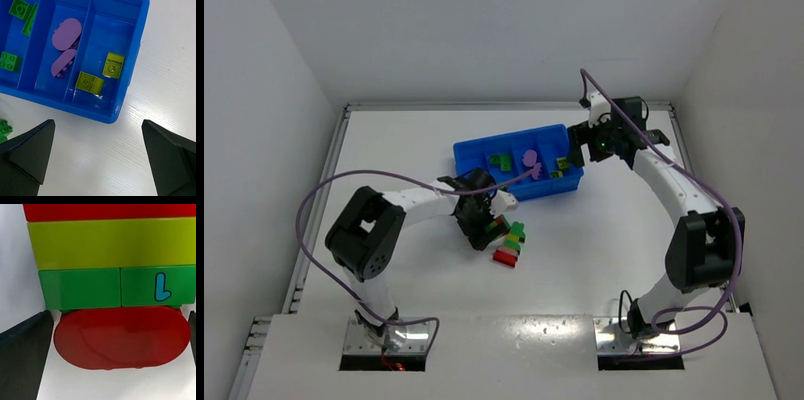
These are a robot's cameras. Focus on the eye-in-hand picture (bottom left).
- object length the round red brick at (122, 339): 6 centimeters
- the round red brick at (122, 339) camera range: 12 centimeters
